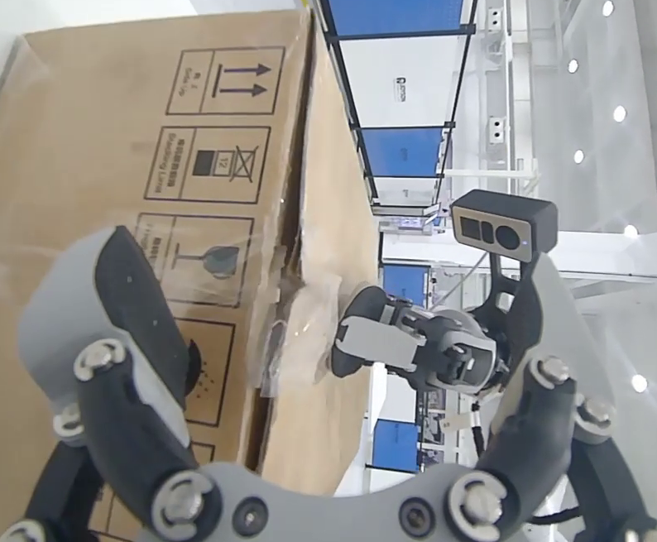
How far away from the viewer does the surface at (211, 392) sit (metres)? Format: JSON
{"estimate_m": 0.13}
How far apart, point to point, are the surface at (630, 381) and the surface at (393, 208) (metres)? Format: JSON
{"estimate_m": 4.07}
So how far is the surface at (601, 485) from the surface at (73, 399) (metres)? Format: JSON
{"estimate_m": 0.10}
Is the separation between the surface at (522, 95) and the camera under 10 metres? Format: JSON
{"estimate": true}
